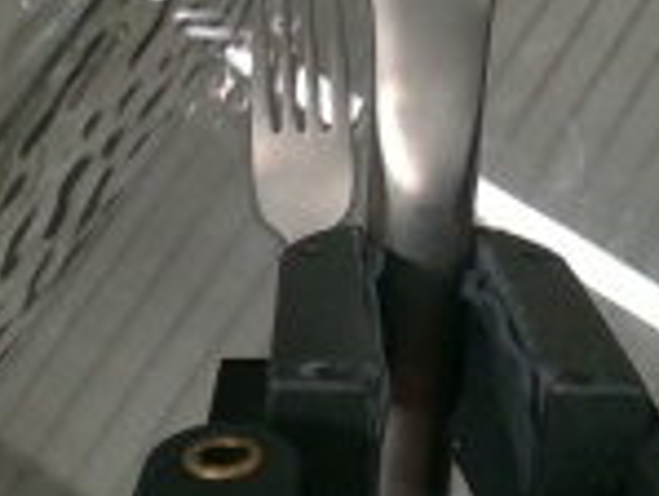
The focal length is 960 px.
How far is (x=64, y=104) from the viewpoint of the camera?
17.2 centimetres

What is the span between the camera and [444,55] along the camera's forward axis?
0.094 meters

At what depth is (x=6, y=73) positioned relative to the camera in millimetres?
167

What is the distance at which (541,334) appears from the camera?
8.2cm

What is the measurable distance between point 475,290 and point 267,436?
0.032 metres

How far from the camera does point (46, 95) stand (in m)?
0.165

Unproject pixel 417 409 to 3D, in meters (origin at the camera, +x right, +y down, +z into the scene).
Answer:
(0.009, 0.017, 0.100)

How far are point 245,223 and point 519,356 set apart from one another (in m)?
0.149

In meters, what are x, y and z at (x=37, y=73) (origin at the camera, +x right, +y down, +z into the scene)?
(-0.051, -0.030, 0.166)

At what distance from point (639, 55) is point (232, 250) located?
0.108 meters

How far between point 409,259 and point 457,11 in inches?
0.99

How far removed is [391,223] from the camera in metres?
0.099

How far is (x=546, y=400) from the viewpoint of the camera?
0.243ft

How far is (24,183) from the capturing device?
0.582 feet

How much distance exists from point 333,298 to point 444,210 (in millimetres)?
17

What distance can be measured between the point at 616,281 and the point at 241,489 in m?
0.173

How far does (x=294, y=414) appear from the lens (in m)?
0.074

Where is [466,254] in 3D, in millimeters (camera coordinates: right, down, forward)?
(14, 1, 101)
